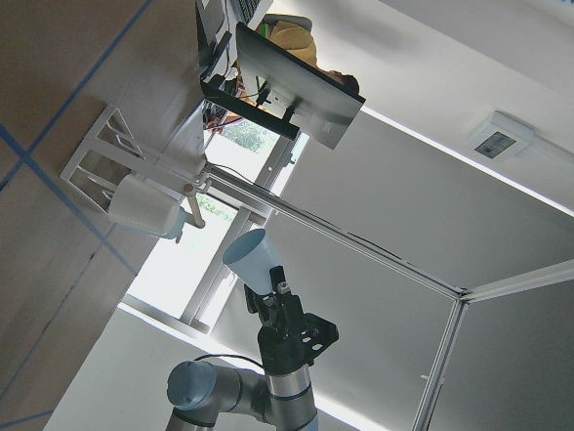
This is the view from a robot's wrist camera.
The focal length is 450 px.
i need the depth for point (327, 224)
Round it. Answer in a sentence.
From where the picture was taken, point (327, 224) is about 5 feet away.

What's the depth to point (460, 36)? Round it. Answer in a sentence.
The z-distance from the camera to point (460, 36) is 7 feet.

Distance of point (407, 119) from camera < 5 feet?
Nope

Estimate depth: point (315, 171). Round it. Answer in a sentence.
The depth at point (315, 171) is 9 feet.

